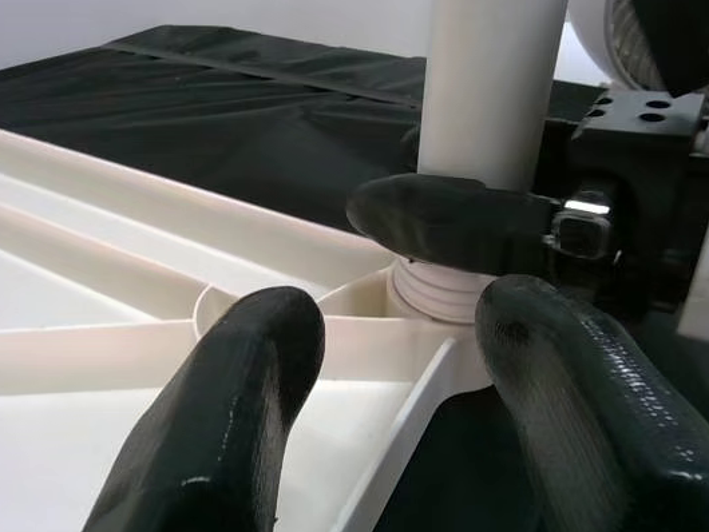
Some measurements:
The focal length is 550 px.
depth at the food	Not in view
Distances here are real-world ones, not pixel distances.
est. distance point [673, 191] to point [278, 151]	26 centimeters
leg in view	Yes
